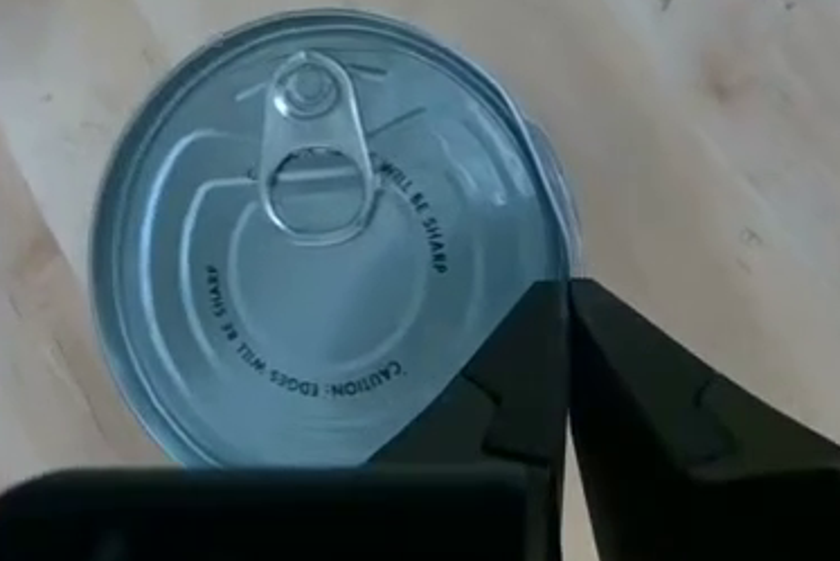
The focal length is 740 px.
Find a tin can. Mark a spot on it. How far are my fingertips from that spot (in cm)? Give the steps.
Where the fingertips would meet: at (578, 322), depth ~ 10.9 cm
Tin can: at (334, 221), depth ~ 12.5 cm
Ahead = object depth - fingertip depth = 12.5 - 10.9 = 1.6 cm
Right of the fingertips ~ -4.0 cm
Down from the fingertips ~ -1.4 cm
Total distance = sqrt(ahead**2 + right**2 + down**2) = sqrt(1.6**2 + (-4.0)**2 + (-1.4)**2) = 4.5 cm
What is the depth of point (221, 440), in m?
0.13
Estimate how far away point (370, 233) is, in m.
0.12
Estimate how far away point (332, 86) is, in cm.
12.5
